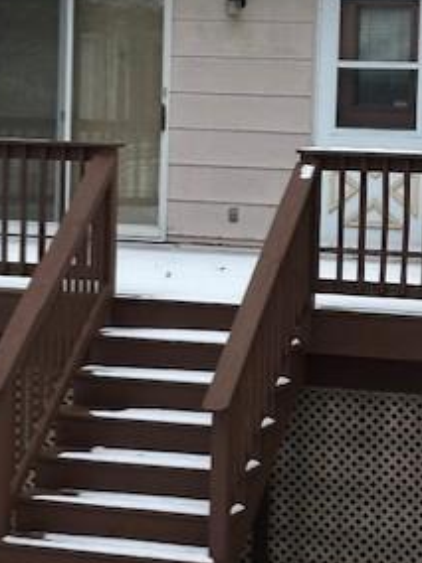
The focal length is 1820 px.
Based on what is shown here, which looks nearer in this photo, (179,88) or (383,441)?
(383,441)

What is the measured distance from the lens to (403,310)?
9944mm

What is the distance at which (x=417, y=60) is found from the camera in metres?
11.9

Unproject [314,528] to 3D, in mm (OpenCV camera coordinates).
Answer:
(577, 1382, 10257)

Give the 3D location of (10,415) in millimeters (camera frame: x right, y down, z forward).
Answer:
(-992, 663, 9048)

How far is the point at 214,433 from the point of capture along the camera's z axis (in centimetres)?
871

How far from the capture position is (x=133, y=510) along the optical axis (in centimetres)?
907

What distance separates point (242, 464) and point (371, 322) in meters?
1.29

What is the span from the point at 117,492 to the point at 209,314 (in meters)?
1.30

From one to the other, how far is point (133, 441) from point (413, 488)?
64.9 inches

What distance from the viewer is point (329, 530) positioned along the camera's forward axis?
10.2 meters

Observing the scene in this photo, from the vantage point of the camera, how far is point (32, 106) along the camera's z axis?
1279cm

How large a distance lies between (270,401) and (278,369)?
0.19m

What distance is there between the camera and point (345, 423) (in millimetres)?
10187

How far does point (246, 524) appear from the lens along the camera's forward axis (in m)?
9.18

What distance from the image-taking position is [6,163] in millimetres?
10136

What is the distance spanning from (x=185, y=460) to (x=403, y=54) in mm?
3830

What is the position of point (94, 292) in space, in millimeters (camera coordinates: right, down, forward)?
(-653, 61, 10174)

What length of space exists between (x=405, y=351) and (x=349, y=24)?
303 cm

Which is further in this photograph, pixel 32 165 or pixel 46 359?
pixel 32 165
